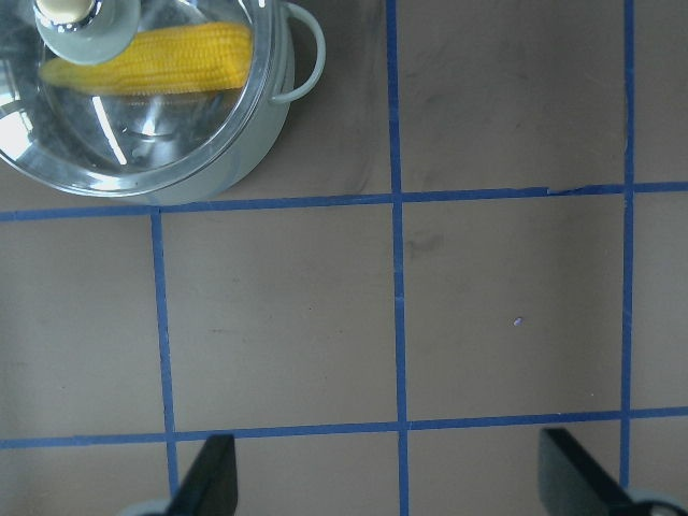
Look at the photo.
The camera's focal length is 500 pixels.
Query: Find the offset of the pot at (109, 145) from the fingertip point, expressed in the gripper frame.
Result: 8.5 inches to the left, then 5.1 inches up, then 10.9 inches forward
